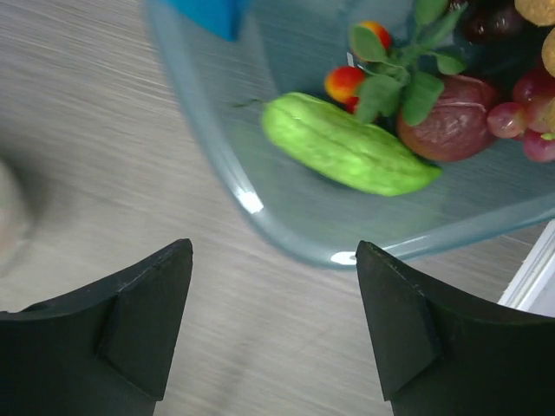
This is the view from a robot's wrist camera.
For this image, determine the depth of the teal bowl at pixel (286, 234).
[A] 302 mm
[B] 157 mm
[A]
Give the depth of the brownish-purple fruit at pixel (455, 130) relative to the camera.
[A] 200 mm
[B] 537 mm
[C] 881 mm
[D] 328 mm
[A]
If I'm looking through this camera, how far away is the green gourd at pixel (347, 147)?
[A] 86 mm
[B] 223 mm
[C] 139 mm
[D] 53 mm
[B]
